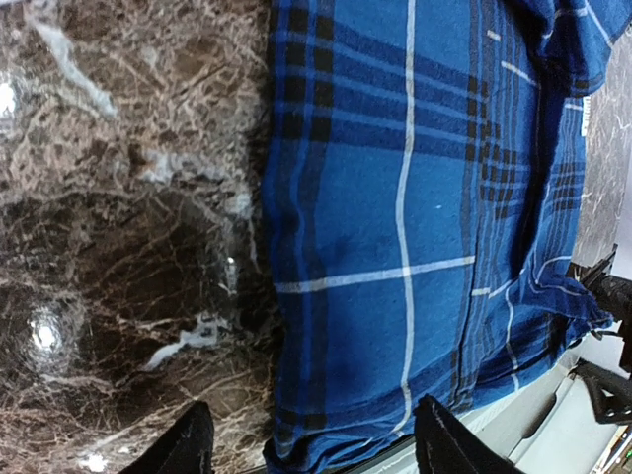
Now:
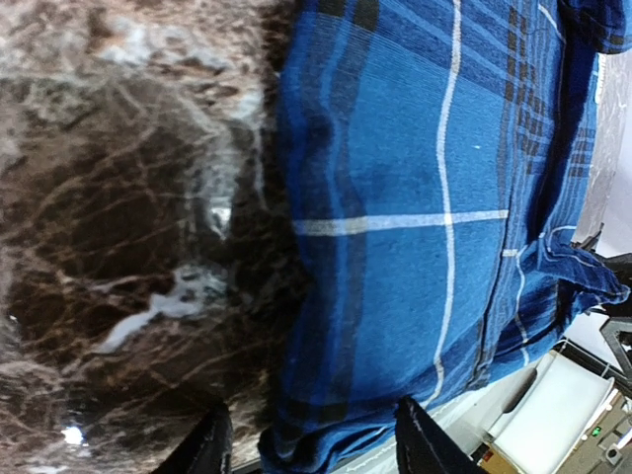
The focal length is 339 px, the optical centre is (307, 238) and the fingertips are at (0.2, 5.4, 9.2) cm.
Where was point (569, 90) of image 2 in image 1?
[545, 133]
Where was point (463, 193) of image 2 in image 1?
[423, 247]
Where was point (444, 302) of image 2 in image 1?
[405, 337]
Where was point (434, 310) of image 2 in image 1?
[395, 344]
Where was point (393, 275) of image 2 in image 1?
[353, 318]
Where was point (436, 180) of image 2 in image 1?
[394, 241]
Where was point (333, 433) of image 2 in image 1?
[322, 440]
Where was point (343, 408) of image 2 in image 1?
[322, 418]
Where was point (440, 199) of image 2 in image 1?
[398, 256]
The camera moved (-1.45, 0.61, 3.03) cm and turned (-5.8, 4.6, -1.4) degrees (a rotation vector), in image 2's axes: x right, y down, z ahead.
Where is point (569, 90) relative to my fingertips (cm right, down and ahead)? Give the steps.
In image 1: (545, 133)
Lens distortion: too large to triangulate
Depth ≈ 13.5 cm
Right of the camera ≈ 14.4 cm
Down from the camera ≈ -8.1 cm
From the fingertips = (right, down, depth) - fingertips = (14.4, -8.1, 13.5) - (0.2, 5.4, 9.2) = (14.2, -13.5, 4.3) cm
Between the fingers? no
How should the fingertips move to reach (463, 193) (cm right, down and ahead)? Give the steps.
In image 1: (423, 247)
Lens distortion: too large to triangulate
Depth ≈ 9.6 cm
Right of the camera ≈ 4.8 cm
Down from the camera ≈ -1.4 cm
From the fingertips = (right, down, depth) - fingertips = (4.8, -1.4, 9.6) - (0.2, 5.4, 9.2) = (4.6, -6.8, 0.4) cm
Between the fingers? no
